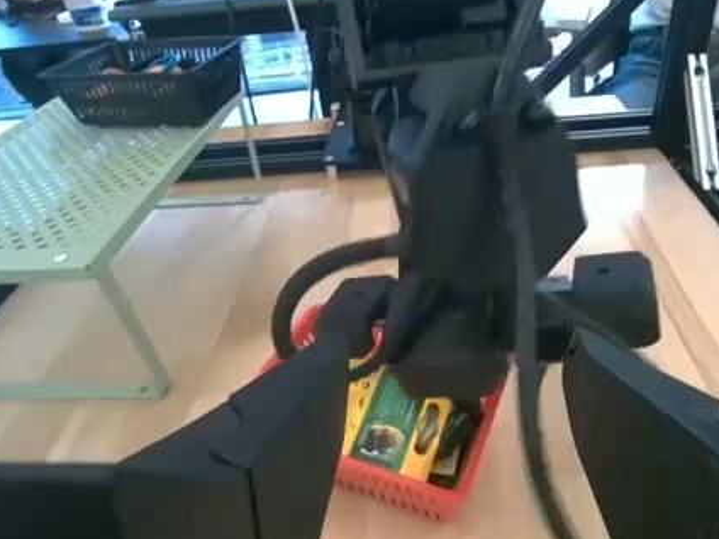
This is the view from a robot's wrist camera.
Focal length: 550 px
how far away is pixel x=450, y=424 from the camera in this shot
Answer in cm. No need to be exact. 34 cm
Does pixel x=246, y=214 appear closer to the camera than pixel x=44, y=370 in this picture? Write 1 for yes and 0 for no. 0
Which of pixel x=497, y=358 or pixel x=9, y=436 is the shorter distance from the camera? pixel x=497, y=358
Which is the more faraway one, pixel x=450, y=102 or pixel x=633, y=378? pixel x=450, y=102
